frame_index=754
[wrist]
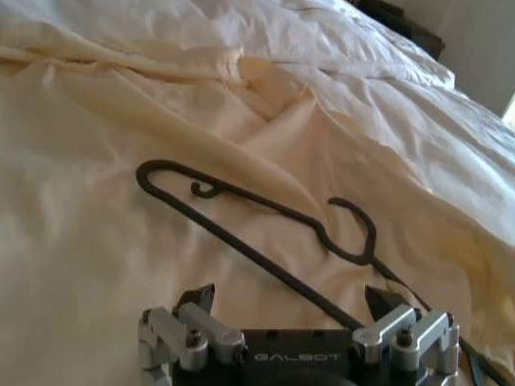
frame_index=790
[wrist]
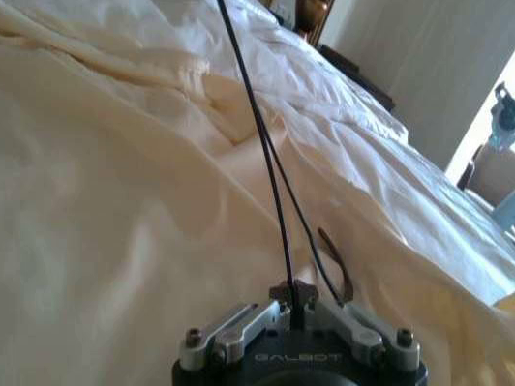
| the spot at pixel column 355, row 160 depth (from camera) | 60.3 cm |
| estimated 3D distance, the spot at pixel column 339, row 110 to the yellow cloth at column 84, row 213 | 75.6 cm |
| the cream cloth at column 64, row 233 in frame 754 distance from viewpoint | 22.2 cm |
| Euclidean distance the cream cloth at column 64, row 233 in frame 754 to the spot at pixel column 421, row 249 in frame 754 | 33.8 cm |
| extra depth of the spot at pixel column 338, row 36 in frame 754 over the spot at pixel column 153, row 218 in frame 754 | 54.2 cm |
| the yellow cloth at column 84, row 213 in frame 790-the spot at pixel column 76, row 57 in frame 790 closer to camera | The yellow cloth at column 84, row 213 in frame 790 |
